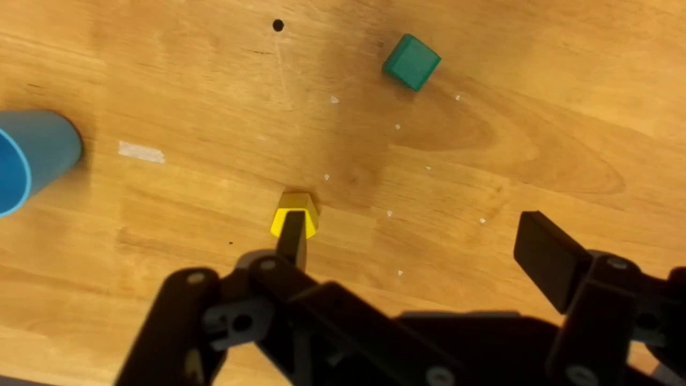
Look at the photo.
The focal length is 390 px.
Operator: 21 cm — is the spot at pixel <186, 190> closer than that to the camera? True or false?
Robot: False.
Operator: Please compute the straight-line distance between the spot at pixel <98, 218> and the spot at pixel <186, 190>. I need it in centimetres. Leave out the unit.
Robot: 9.7
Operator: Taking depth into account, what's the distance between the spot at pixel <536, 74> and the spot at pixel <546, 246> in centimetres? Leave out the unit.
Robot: 28.2
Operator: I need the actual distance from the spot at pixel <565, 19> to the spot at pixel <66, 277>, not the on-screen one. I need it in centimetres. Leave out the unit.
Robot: 56.0
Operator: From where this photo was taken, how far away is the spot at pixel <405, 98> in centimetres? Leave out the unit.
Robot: 37.0
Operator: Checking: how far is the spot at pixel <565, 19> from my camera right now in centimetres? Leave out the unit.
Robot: 35.1
